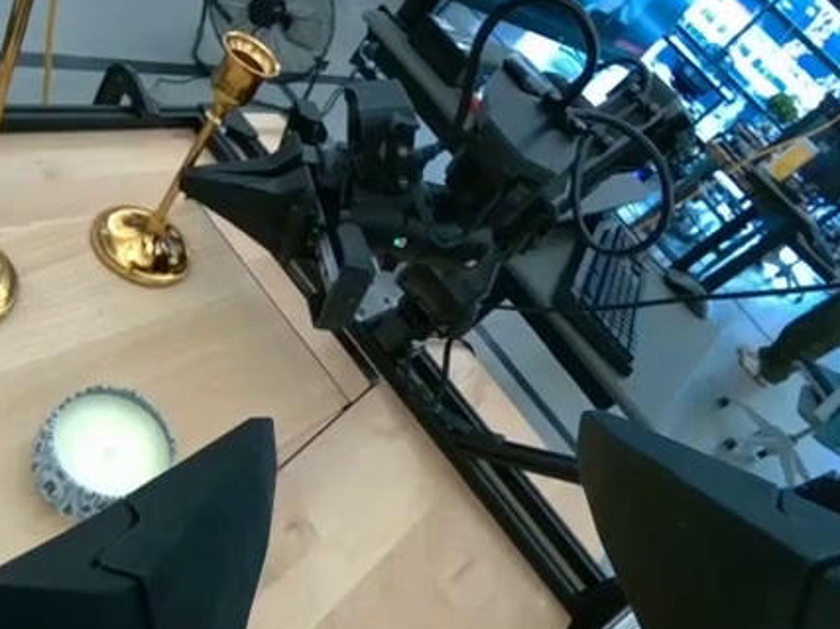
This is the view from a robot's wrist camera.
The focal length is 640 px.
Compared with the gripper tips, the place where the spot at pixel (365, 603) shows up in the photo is lower.
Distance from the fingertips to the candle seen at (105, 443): 23.0 centimeters.
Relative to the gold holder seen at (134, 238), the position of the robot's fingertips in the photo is lower.
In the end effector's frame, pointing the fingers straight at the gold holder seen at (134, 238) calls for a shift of 16.1 centimeters left and 3.4 centimeters down.
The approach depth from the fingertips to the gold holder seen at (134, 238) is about 31.2 centimeters.
